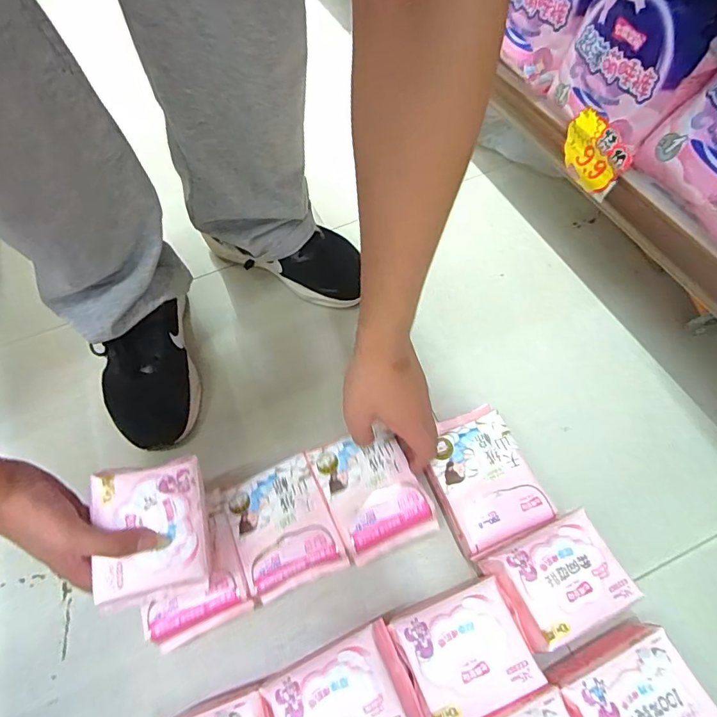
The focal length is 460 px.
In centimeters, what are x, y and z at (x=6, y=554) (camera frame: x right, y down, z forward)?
(-39.9, 22.1, 51.8)

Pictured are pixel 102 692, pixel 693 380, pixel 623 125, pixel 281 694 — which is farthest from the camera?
pixel 693 380

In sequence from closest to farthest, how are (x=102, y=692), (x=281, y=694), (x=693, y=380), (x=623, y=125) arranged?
(x=281, y=694) < (x=102, y=692) < (x=623, y=125) < (x=693, y=380)

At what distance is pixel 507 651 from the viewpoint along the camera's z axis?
0.373 m

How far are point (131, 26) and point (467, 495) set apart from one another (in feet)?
1.753

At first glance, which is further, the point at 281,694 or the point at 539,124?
the point at 539,124

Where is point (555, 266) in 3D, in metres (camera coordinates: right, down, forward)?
(0.292, -0.136, 0.678)

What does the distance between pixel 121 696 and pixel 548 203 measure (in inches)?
33.28

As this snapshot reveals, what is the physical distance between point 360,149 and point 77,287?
355 millimetres

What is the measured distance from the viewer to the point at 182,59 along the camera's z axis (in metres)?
0.419

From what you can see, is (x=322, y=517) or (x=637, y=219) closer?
(x=322, y=517)

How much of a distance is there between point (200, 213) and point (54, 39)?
8.36 inches

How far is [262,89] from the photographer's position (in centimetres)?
42.9

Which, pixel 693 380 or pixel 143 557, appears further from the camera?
pixel 693 380

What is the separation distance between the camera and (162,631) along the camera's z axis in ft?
1.356

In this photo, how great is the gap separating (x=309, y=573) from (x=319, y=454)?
11.5 cm

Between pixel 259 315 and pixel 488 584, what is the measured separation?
0.450 metres

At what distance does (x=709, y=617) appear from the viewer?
436 mm

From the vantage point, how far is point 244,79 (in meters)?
0.418

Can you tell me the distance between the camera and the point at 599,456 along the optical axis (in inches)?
20.68

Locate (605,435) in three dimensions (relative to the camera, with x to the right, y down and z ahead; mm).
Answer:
(291, 91, 538)

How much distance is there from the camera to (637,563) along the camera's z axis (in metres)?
0.462

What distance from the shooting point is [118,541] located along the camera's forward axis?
35.1cm
